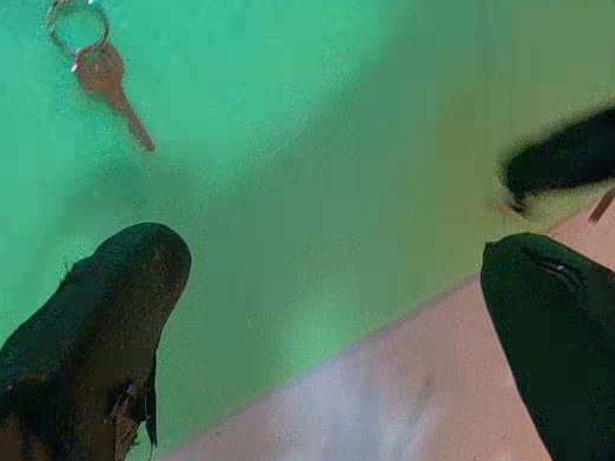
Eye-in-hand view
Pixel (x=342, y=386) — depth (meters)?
About 0.412 meters

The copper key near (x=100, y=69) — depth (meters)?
About 0.190 meters

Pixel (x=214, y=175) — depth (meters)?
About 0.243 meters

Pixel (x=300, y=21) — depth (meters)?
About 0.228 meters

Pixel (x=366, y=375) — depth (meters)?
About 0.423 meters

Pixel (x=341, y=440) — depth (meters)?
About 0.458 meters

